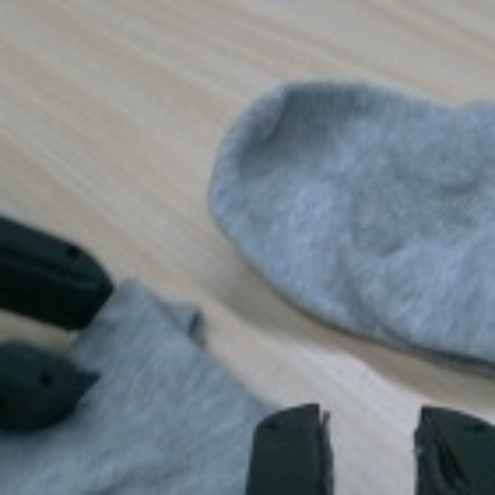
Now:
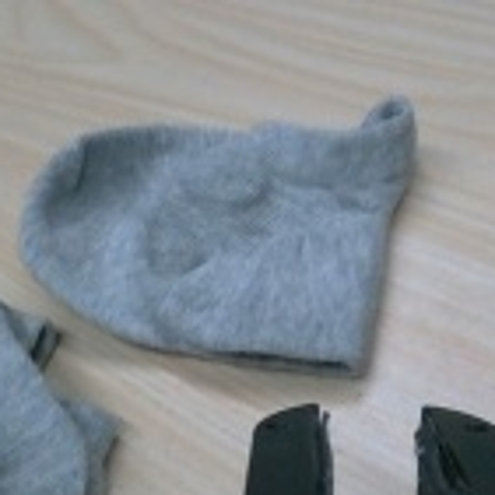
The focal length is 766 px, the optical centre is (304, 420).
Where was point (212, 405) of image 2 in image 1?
[401, 400]
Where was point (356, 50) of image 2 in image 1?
out of view
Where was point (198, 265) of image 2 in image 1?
[398, 247]
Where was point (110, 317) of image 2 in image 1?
[301, 289]
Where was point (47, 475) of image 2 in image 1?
[230, 452]
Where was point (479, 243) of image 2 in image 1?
out of view
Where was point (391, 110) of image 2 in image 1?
out of view
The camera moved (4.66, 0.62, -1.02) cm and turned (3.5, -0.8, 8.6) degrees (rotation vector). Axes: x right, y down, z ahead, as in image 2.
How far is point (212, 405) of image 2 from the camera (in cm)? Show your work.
In image 1: (401, 400)
Lens distortion: small
Without the rotation = (401, 400) rotated by (-3.5, 0.8, -8.6) degrees = (411, 432)
Disparity in x = 411 - 212 = 199 px
Pixels from centre = 411 - 304 = 107 px
Depth = (focal length * move right - pixels from centre * move ahead) / disparity = (766 * 4.66 - 107 * (-1.02)) / 199 = (3569.56 - (-109.14)) / 199 = 3678.7 / 199 = 18.5 cm
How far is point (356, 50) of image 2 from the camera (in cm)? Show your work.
In image 1: out of view, so can't triangulate
Estimated depth ~ 24.5 cm
